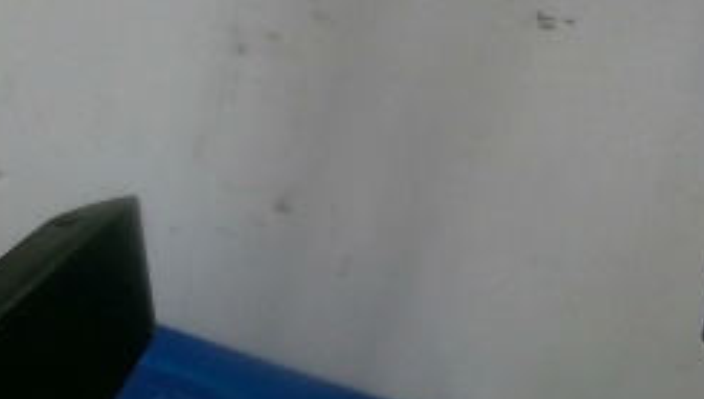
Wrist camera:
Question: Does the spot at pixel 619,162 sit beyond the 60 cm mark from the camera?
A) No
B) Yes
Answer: A

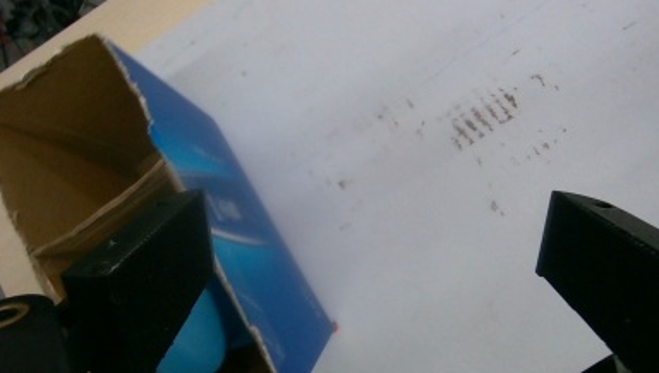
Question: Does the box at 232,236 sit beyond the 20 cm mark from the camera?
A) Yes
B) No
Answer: A

